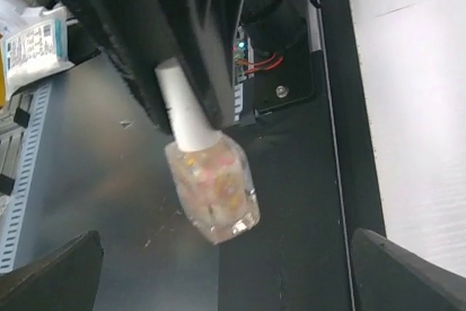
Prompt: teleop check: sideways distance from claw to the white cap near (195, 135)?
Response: left by 1.1 centimetres

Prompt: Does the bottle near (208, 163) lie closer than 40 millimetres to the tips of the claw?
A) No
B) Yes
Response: B) Yes

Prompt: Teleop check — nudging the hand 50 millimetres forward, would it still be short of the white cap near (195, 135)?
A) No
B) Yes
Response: A) No

